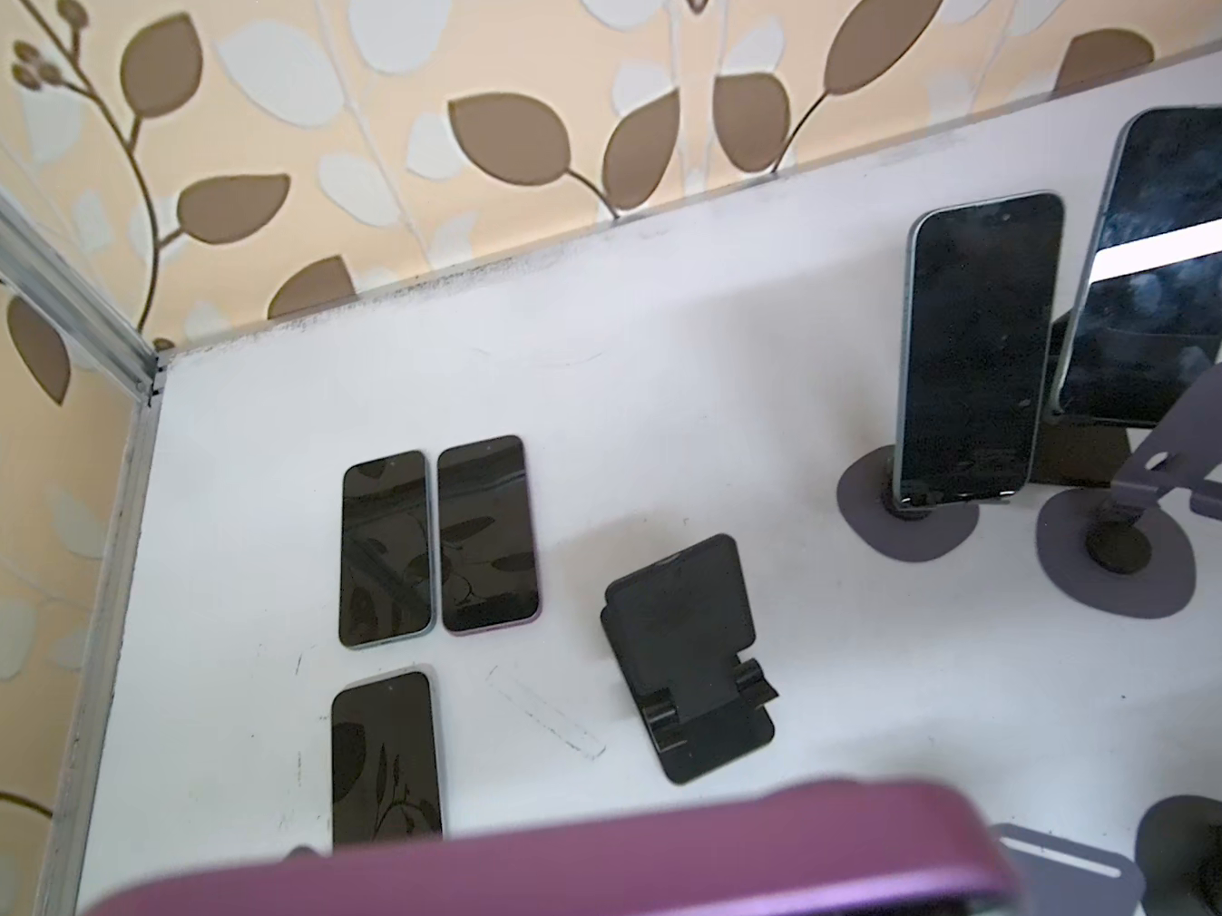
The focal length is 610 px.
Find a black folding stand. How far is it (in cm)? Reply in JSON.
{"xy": [696, 652], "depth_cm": 31.4}
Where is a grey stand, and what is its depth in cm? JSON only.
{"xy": [1221, 453], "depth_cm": 31.2}
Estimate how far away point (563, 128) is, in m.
0.54
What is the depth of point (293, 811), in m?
0.39
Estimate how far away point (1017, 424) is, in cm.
33.3
